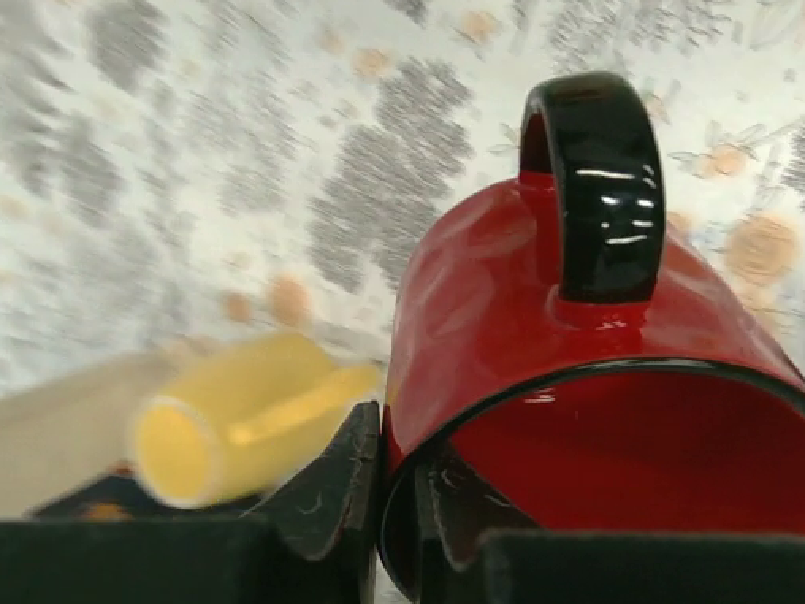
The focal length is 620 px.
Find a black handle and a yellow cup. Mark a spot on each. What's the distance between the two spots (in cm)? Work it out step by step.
Black handle: at (598, 194), depth ≈ 8.6 cm
Yellow cup: at (233, 414), depth ≈ 29.1 cm
Difference in the image plane ≈ 12.1 cm
Depth difference = 29.1 - 8.6 = 20.5 cm
Distance = sqrt(difference in the image plane^2 + depth difference^2) = sqrt(12.1^2 + 20.5^2) = 23.8 cm
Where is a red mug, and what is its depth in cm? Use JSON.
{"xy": [528, 303], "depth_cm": 10.7}
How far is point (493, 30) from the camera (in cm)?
29.7
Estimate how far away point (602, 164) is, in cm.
8.6
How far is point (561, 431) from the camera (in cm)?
17.1
